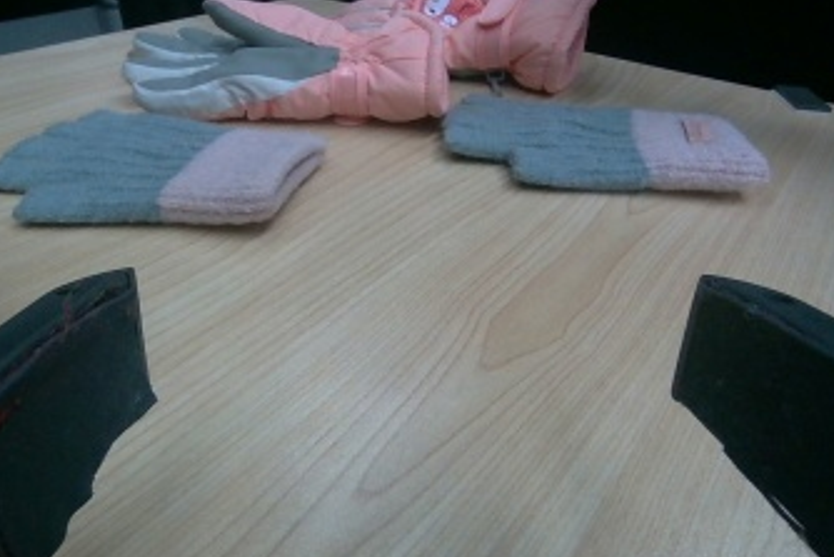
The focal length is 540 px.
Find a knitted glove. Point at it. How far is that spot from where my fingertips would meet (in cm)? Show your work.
Where the fingertips would meet: pixel (405, 308), depth ≈ 11.4 cm
Knitted glove: pixel (570, 146), depth ≈ 28.3 cm
Ahead = object depth − fingertip depth = 28.3 − 11.4 = 16.9 cm
Right of the fingertips ≈ 10.1 cm
Down from the fingertips ≈ -7.4 cm
Straight-line distance = √(ahead² + right² + down²) = √(16.9² + 10.1² + (-7.4)²) = 21.0 cm
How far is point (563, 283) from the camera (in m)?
0.208
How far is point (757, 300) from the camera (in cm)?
7.5
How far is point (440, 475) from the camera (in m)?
0.143
